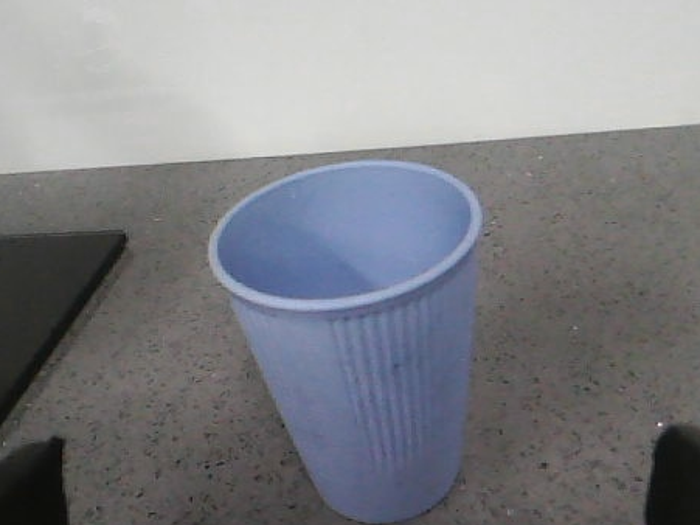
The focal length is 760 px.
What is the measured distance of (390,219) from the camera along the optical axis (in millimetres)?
261

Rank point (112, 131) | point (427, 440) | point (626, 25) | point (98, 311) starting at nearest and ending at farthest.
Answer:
1. point (427, 440)
2. point (98, 311)
3. point (626, 25)
4. point (112, 131)

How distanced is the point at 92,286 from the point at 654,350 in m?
0.29

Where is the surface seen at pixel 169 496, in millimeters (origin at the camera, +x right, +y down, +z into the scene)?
(-68, 89, 289)

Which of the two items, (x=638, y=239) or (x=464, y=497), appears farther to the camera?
(x=638, y=239)

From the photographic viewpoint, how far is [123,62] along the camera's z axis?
20.08 inches

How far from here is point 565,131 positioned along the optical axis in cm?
49.3

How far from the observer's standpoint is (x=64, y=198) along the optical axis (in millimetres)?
521

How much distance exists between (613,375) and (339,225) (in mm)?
132

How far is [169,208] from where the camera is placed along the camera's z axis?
1.596ft

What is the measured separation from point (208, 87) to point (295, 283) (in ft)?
0.94

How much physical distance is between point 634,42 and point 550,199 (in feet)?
0.37

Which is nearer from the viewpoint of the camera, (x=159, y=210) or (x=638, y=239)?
(x=638, y=239)

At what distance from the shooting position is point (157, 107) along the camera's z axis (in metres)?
0.52

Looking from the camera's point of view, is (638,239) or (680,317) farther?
(638,239)

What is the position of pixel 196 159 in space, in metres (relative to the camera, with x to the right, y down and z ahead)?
(-0.109, -0.073, 0.542)

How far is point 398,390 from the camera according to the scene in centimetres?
21.7

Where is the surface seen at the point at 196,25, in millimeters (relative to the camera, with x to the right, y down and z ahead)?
(-98, -151, 493)

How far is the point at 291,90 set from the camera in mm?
505

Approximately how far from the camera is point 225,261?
227mm

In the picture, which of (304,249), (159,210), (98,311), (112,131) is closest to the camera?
(304,249)

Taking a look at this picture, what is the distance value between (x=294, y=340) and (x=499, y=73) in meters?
0.33

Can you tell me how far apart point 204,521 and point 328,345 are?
0.372 feet
